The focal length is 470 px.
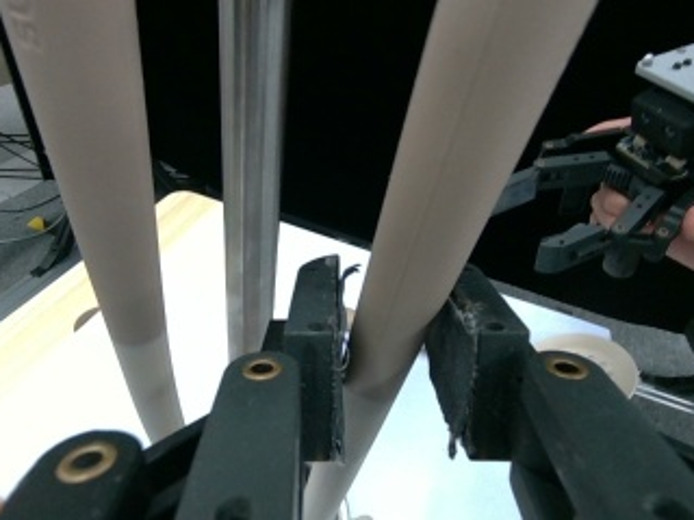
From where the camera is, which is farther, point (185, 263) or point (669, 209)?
point (185, 263)

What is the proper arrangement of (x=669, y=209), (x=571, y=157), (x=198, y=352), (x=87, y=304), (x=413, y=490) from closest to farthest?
(x=669, y=209) < (x=571, y=157) < (x=413, y=490) < (x=198, y=352) < (x=87, y=304)

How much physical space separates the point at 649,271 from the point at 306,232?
106.2 cm

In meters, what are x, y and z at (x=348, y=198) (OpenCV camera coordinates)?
(0.004, -0.185, 1.414)

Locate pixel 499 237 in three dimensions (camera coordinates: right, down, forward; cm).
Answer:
(41.8, -6.2, 128.6)

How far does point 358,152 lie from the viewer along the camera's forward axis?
1307mm

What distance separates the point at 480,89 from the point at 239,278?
12.6 cm

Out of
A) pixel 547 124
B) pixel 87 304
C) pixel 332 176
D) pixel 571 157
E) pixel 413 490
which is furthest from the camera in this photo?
pixel 332 176

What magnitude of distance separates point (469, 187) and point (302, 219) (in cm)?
146.4

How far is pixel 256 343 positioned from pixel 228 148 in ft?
0.284

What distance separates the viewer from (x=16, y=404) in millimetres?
384

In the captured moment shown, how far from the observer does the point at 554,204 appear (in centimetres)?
117.6

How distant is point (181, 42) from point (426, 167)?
144.5cm

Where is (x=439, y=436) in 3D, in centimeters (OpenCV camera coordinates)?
(8.1, 15.6, 41.3)

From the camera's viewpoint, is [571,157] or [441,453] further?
[441,453]

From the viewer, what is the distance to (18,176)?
1742 millimetres

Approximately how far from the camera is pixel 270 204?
0.149 metres

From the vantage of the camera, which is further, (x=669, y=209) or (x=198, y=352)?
(x=198, y=352)

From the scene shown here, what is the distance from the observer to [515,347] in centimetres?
7.6

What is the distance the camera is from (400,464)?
1.272 feet

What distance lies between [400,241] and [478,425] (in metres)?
0.034

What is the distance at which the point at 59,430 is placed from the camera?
37.3cm

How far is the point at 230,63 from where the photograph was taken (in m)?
0.121
